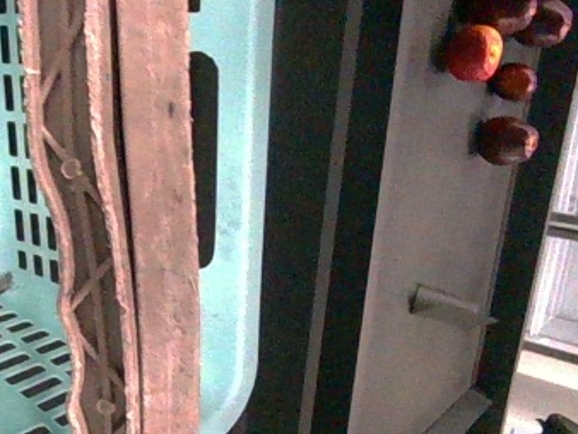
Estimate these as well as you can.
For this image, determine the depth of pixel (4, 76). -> 0.397 m
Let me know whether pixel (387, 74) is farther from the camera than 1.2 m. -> no
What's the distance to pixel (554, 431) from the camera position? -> 0.097 m
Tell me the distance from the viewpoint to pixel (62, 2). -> 0.106 m
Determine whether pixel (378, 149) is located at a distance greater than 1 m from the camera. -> no
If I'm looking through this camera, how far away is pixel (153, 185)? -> 0.118 m
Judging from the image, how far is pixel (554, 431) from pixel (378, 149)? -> 0.652 m
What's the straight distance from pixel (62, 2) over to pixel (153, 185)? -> 0.033 m
